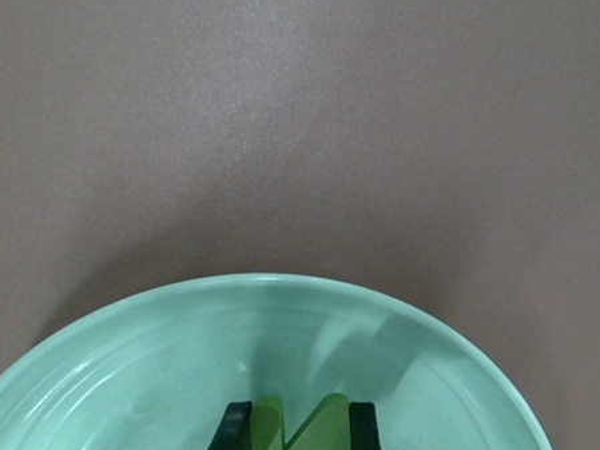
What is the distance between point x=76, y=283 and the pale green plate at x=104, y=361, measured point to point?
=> 26 millimeters
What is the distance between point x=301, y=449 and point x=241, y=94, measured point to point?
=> 108 millimeters
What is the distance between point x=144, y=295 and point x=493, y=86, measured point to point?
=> 125 millimeters
